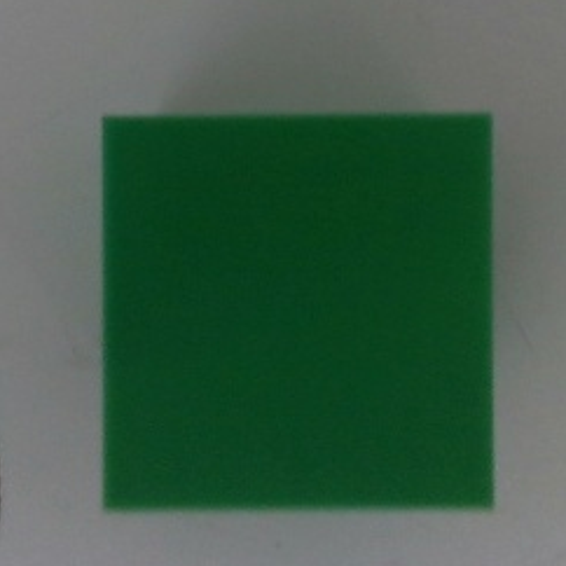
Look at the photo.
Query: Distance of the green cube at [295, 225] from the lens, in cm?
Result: The depth is 13.8 cm.
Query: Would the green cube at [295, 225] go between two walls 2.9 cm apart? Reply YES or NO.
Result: NO
